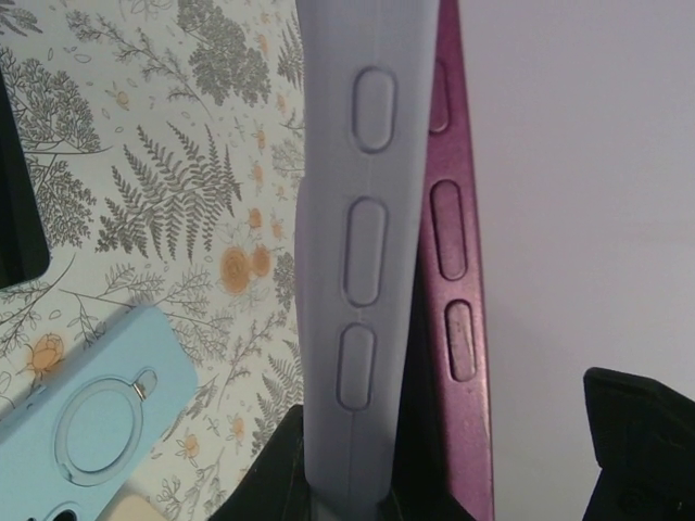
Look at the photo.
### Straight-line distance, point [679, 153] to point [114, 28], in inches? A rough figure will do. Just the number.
24

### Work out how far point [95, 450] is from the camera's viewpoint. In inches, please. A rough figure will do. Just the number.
10

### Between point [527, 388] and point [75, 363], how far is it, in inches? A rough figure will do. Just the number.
24

